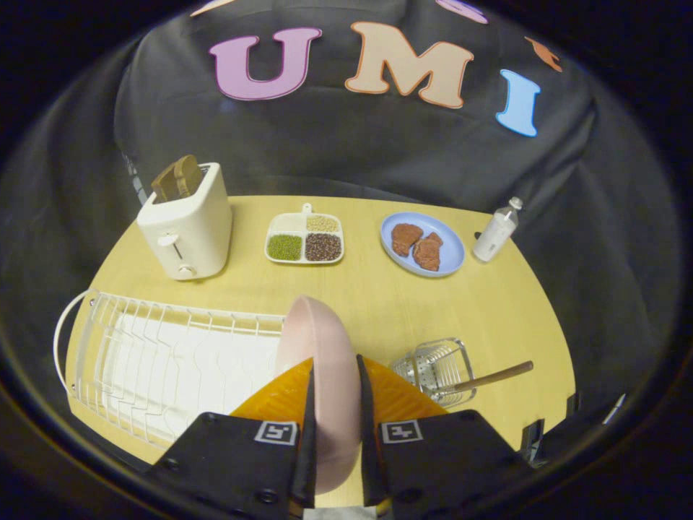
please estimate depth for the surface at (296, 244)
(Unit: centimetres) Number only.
47.9
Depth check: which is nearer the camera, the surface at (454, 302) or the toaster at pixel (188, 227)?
toaster at pixel (188, 227)
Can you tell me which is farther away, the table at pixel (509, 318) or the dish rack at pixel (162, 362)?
table
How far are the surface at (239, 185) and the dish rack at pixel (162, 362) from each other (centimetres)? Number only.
65.4
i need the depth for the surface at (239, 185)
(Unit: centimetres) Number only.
70.5
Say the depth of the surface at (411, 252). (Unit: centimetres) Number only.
50.4
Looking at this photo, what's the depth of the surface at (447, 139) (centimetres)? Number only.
58.5
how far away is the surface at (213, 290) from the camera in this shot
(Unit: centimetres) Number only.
38.7
